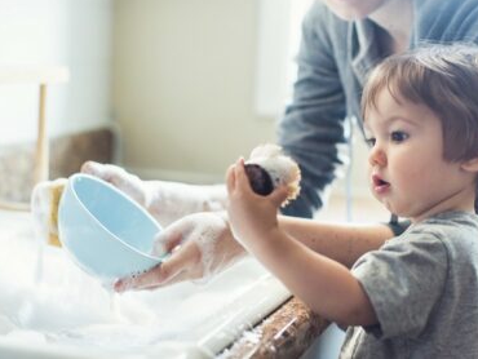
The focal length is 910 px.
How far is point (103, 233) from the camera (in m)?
0.96
